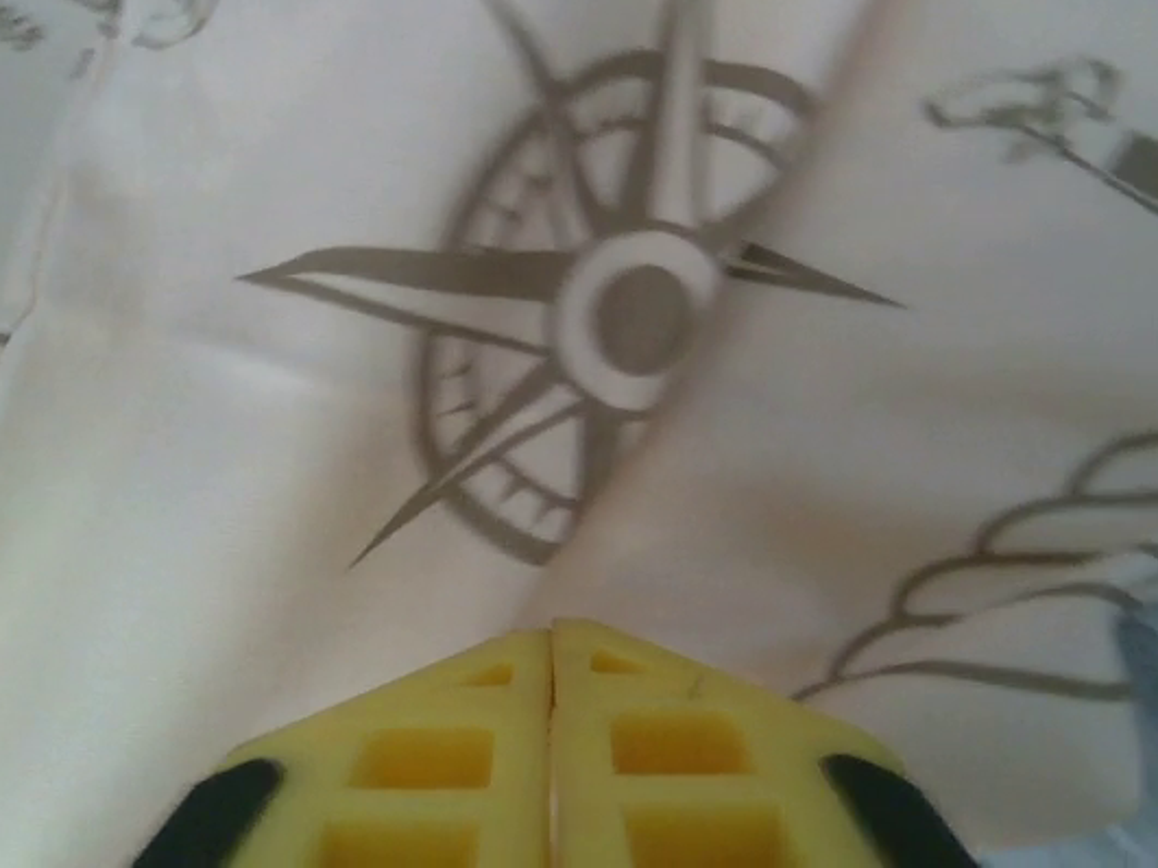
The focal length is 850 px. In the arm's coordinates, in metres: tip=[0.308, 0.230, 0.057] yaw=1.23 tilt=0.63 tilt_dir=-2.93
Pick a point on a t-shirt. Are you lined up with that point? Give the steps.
T-shirt: at (280, 476)
Where the gripper would land if it went straight down: (635, 604)
Error right in the picture ≈ -0.050 m
Error up in the picture ≈ 0.019 m
Picture right, in the arm's axes = (cos(yaw), sin(yaw)) = (cos(1.23), sin(1.23)) = (0.334, 0.942)
Picture up, in the arm's axes = (-sin(yaw), cos(yaw)) = (-0.942, 0.334)
Move = error right * picture right + error up * picture up = -0.050 * (0.334, 0.942) + 0.019 * (-0.942, 0.334) = (-0.035, -0.041) m
New position = tip + move = (0.308, 0.230) + (-0.035, -0.041) = (0.273, 0.189) m
Length of the move = sqrt((-0.035)^2 + (-0.041)^2) = 0.054 m
Lined up (within 0.02 m)? 0.054 >= 0.02, so no
